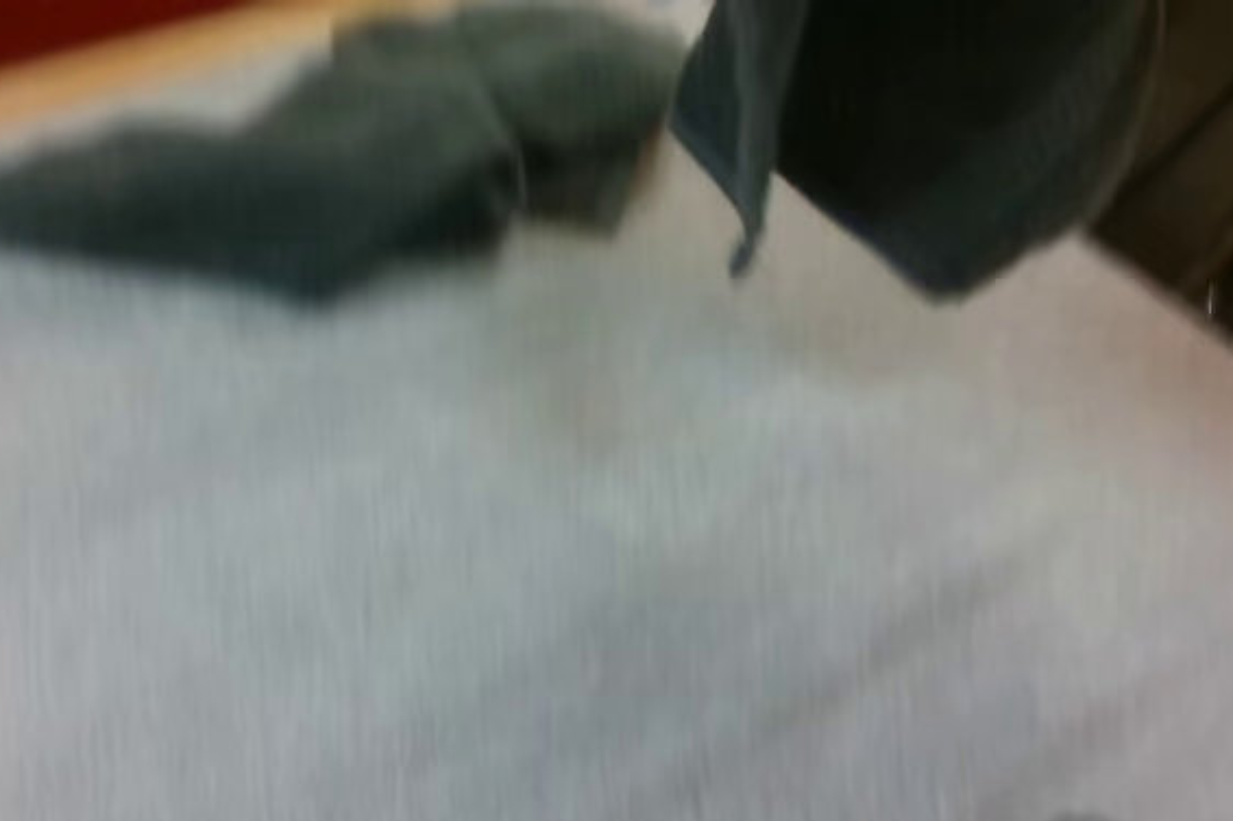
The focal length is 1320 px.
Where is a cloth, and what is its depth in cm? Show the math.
Position in the image: (406, 151)
Opposite edges: (277, 101), (325, 296)
Apparent span = sqrt((325 - 277)**2 + (296 - 101)**2) = 201 px
Actual span ~ 8.1 cm
Distance = focal length * actual span / apparent span = 1320 * 8.1 / 201 = 53.2 cm
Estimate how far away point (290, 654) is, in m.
0.42
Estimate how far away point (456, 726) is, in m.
0.41
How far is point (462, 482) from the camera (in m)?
0.47
